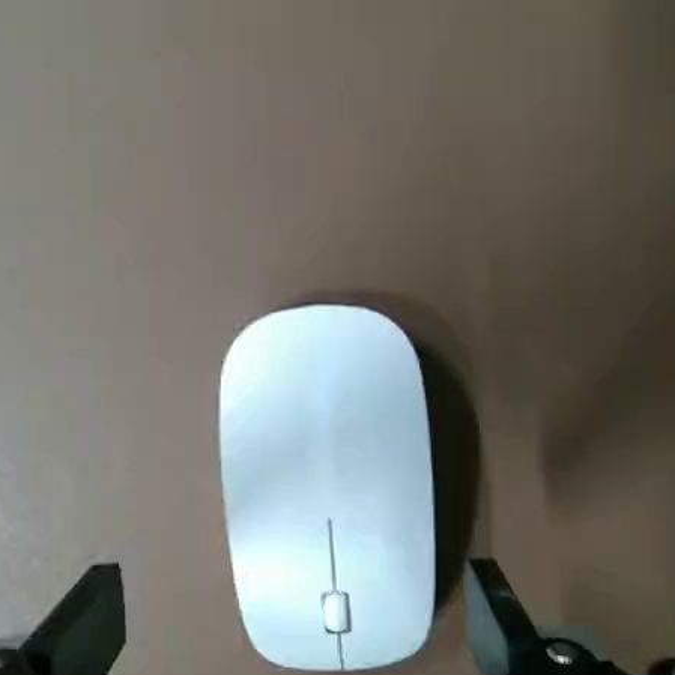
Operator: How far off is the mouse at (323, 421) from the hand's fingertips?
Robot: about 3.9 centimeters
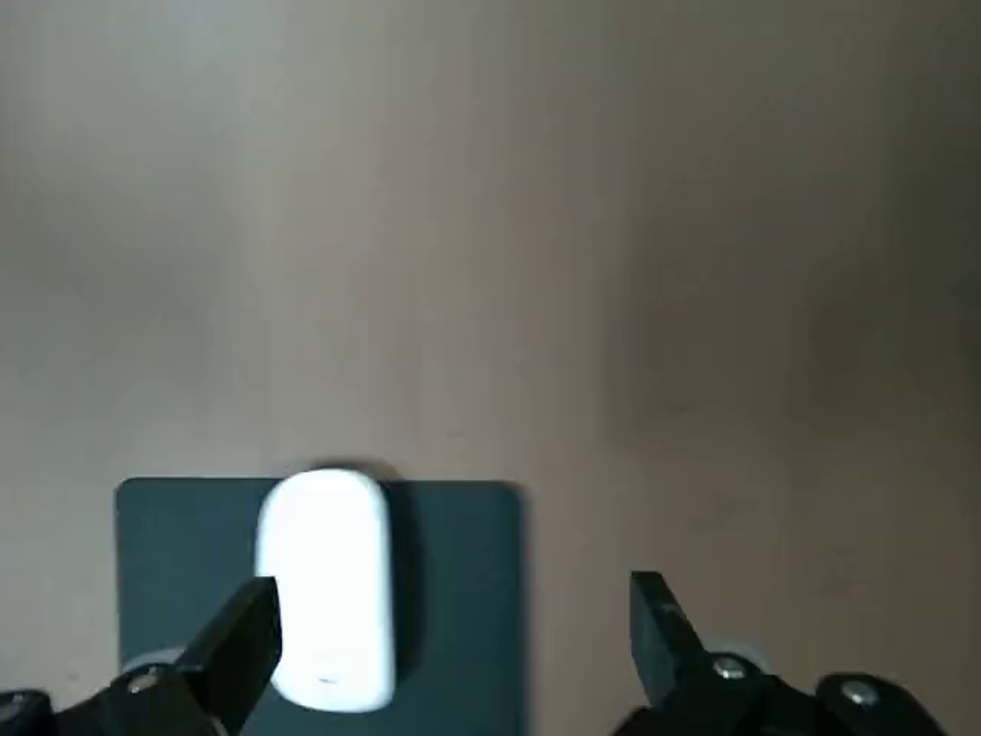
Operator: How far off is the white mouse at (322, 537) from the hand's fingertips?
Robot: about 13.3 centimeters
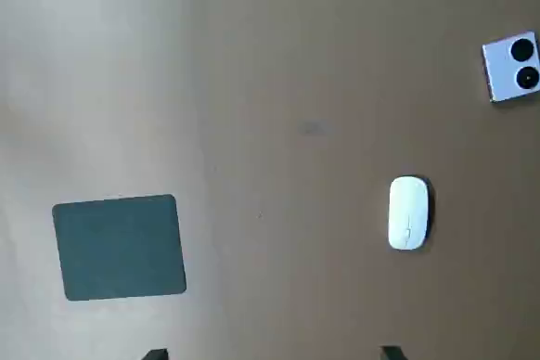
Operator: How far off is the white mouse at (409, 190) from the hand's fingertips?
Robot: about 43.5 centimeters
